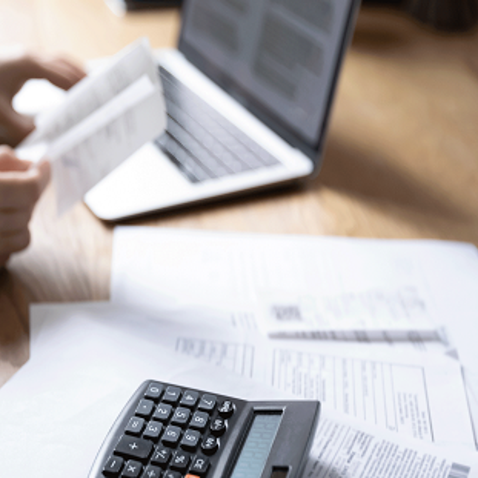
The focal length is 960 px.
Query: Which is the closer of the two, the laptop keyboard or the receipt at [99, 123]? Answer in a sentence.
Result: The receipt is in front.
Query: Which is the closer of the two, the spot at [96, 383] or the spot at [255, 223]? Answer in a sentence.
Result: The spot at [96, 383] is in front.
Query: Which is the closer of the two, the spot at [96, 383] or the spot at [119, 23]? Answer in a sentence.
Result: The spot at [96, 383] is in front.
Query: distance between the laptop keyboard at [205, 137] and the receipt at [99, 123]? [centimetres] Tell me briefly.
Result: roughly 12.9 cm
